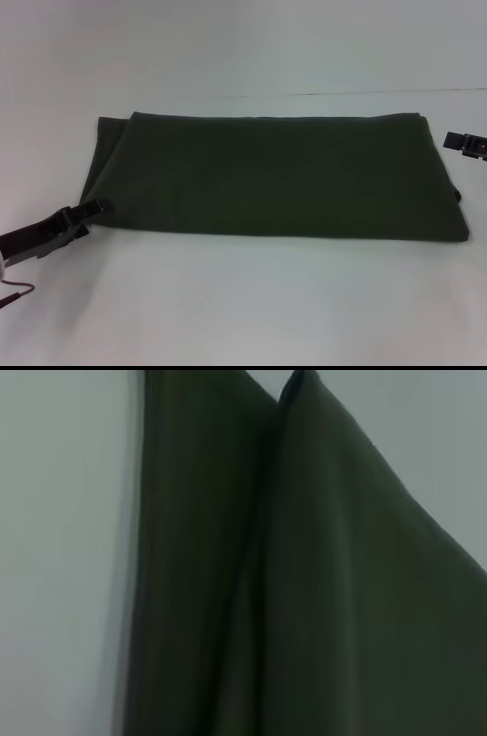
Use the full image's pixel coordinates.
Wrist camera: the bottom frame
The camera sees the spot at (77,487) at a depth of 246 mm.
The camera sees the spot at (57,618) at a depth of 217 mm.
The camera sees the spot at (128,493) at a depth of 263 mm.
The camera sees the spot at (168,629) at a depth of 243 mm.
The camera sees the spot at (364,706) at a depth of 307 mm.
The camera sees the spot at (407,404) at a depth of 520 mm.
